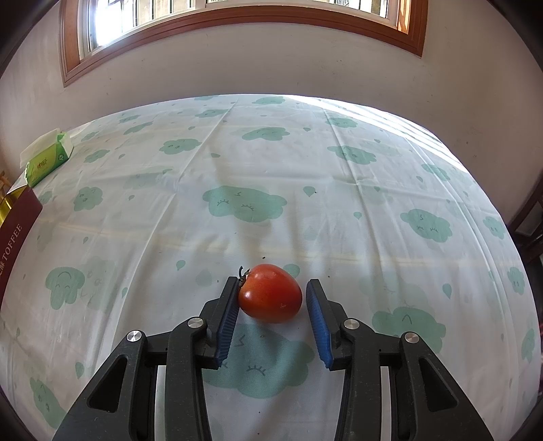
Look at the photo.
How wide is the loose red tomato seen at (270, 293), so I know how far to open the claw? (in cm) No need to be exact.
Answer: 3 cm
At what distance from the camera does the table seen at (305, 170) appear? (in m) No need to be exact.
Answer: 0.21 m
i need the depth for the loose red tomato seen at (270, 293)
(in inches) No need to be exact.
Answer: 4 in
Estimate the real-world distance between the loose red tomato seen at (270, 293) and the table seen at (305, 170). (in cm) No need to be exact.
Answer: 15 cm
